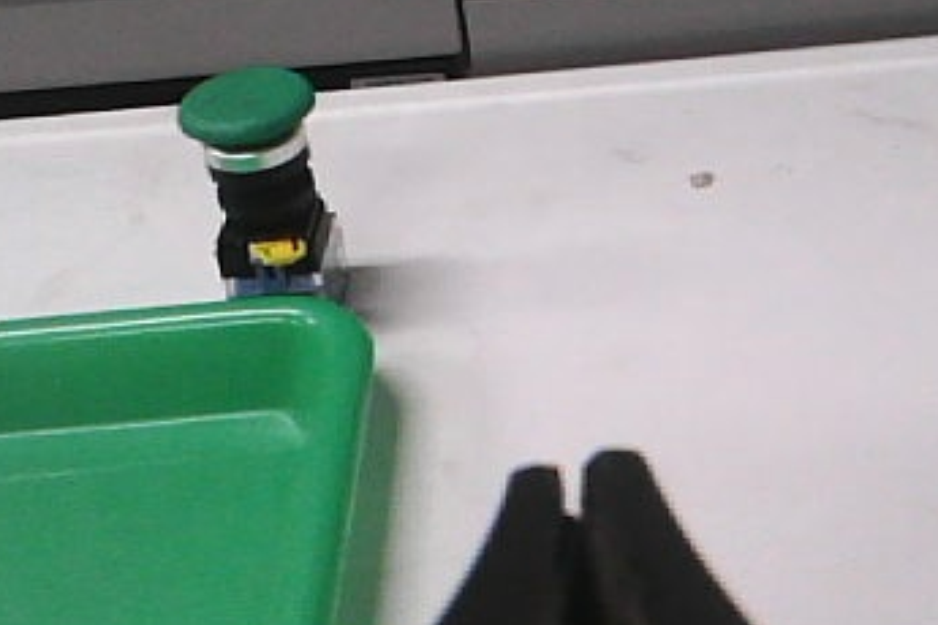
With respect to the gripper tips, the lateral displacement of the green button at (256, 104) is 9 centimeters left.
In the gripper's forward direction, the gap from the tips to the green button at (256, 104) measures 26 centimeters.
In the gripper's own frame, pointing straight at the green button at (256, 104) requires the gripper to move down.
